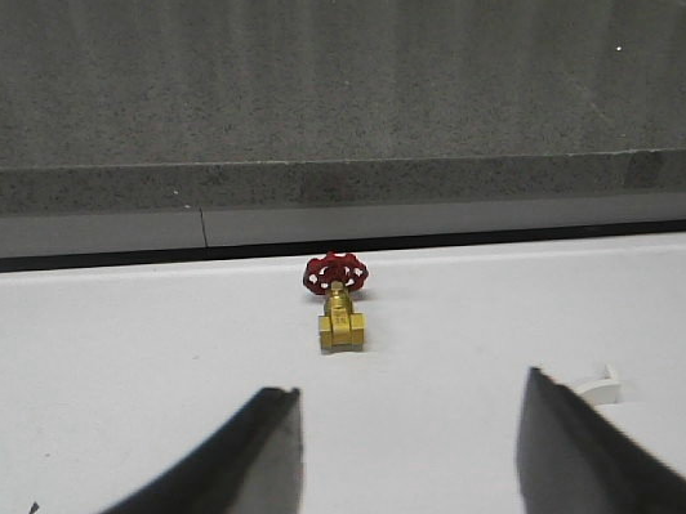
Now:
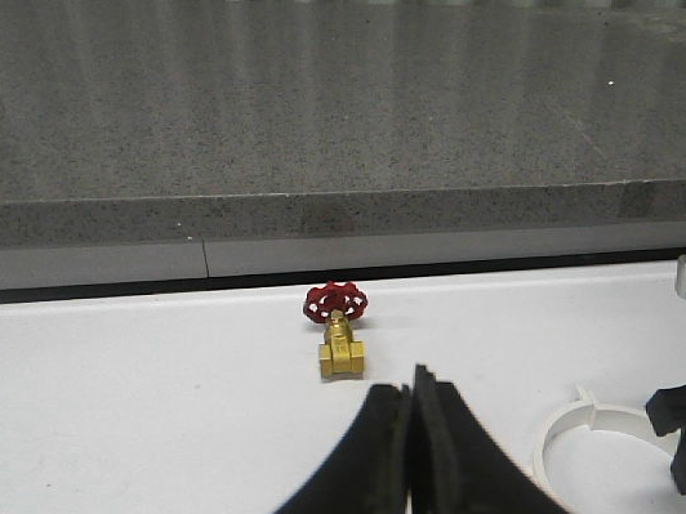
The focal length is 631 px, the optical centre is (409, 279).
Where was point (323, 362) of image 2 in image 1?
[322, 334]
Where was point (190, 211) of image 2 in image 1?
[187, 179]
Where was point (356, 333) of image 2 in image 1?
[356, 304]
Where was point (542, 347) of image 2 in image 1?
[544, 319]
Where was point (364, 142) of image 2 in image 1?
[365, 109]
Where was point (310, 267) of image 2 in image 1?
[309, 237]
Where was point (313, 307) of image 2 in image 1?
[313, 278]
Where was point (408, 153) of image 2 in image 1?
[410, 121]
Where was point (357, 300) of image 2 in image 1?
[358, 272]
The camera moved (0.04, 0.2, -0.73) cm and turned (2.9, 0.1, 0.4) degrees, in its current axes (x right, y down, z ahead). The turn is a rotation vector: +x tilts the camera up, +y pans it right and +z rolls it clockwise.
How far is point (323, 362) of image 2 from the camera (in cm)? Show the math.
In image 1: (322, 334)
Lens distortion: small
Corrected for the turn = (322, 334) rotated by (-2.9, -0.1, -0.4) degrees = (321, 367)
Shift in y = 367 - 362 = 5 px, too small to triangulate
Depth ~ 46.9 cm
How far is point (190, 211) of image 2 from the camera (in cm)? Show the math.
In image 1: (187, 179)
Lens distortion: small
Corrected for the turn = (187, 179) rotated by (-2.9, -0.1, -0.4) degrees = (187, 213)
Shift in x = 187 - 190 = -3 px, too small to triangulate
Depth ~ 50.7 cm
